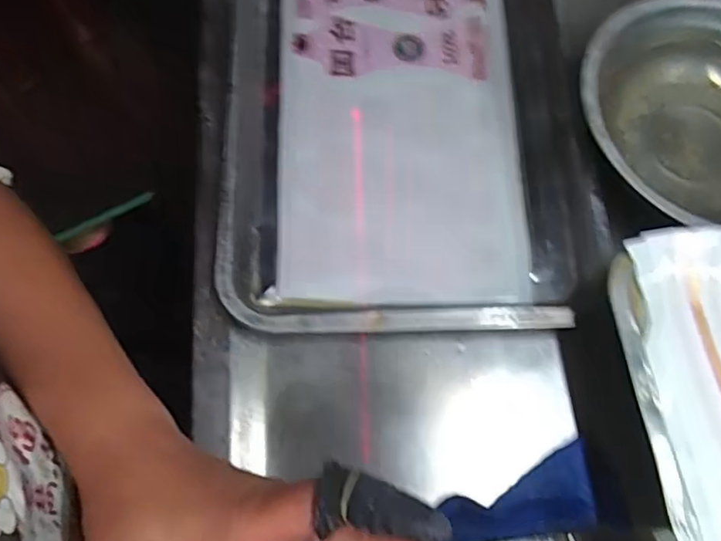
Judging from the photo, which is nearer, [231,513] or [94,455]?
[231,513]

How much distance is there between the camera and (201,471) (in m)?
0.27

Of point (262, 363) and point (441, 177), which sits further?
point (441, 177)

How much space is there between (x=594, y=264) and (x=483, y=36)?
0.693ft

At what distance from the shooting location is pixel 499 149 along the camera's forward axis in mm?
446

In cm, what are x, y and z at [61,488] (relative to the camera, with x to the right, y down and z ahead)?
(-15.0, 11.1, 31.8)

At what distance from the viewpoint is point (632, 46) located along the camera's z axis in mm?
436

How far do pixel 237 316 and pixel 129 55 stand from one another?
46.9 cm

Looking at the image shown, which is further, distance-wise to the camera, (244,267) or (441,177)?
(441,177)

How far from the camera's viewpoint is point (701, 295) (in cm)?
32.4

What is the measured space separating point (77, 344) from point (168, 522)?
125mm

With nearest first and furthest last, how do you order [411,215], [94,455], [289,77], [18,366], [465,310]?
[94,455]
[18,366]
[465,310]
[411,215]
[289,77]

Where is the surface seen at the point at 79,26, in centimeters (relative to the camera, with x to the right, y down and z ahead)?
(-29.8, -26.1, 69.2)

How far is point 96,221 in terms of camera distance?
617mm

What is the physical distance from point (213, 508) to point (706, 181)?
405 millimetres

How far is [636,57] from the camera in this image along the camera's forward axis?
0.44m

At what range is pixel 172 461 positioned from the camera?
275mm

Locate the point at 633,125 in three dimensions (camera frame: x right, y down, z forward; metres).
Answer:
(0.206, -0.109, 0.435)

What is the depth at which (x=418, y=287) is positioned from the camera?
39.8cm

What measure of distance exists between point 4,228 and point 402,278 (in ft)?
0.77

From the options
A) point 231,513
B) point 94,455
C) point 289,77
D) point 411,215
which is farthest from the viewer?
point 289,77

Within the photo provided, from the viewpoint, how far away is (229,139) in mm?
423

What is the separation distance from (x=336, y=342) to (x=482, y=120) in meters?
0.20
